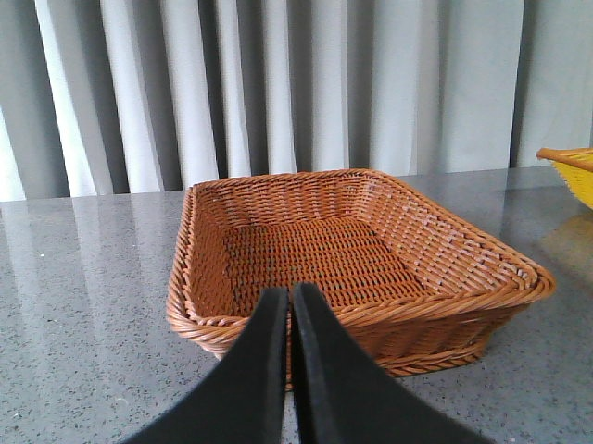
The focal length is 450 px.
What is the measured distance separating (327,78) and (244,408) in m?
0.71

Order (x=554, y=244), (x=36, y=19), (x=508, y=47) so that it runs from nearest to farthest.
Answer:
(x=554, y=244) < (x=36, y=19) < (x=508, y=47)

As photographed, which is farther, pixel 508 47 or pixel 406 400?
pixel 508 47

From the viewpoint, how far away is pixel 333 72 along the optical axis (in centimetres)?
73.2

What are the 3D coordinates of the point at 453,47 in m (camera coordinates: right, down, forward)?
(0.258, -0.254, 0.754)

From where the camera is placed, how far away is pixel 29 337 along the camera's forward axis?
36.1cm

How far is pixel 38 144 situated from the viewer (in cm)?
73.6

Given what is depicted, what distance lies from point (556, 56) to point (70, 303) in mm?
802

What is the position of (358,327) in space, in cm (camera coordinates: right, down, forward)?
(3.4, 7.0, 25.1)

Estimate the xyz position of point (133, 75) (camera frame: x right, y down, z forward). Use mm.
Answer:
(-250, -193, 701)

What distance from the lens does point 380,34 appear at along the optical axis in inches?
28.45

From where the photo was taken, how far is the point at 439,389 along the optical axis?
28.8 cm

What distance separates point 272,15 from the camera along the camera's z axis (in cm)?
69.4

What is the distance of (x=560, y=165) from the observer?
0.59 metres

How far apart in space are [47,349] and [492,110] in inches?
29.10

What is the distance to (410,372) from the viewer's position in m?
0.30

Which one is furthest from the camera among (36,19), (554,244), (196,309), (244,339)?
(36,19)

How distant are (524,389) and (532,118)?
648 millimetres

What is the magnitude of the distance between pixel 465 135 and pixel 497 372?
0.58 meters

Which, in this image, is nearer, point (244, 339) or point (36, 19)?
point (244, 339)

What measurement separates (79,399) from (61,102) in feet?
1.78

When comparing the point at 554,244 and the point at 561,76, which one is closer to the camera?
the point at 554,244

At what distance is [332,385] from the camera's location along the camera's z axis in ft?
0.23
